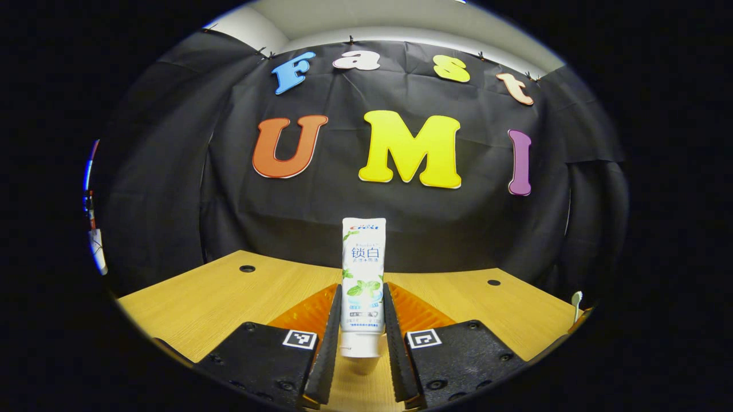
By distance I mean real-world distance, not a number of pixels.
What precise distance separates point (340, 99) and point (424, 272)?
0.809 m

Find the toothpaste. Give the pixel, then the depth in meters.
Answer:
[363,281], 0.125 meters

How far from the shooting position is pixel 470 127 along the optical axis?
1.758ft

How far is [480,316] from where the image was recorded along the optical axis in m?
0.296

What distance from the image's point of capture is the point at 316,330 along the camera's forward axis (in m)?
0.078

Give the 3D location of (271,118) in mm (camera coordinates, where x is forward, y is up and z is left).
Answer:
(591, 431, 381)

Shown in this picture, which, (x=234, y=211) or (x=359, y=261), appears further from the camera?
(x=234, y=211)

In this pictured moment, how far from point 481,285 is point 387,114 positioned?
2.414 ft

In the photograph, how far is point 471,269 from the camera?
0.590m

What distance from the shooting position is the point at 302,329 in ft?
0.253

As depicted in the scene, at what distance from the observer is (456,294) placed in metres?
0.419

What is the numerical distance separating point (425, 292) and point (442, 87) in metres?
0.862

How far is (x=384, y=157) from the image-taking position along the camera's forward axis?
0.577 meters

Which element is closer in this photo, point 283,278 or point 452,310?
point 452,310

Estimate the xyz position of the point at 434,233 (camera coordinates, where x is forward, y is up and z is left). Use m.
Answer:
(0.569, -0.084, -0.232)

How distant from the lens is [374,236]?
143mm
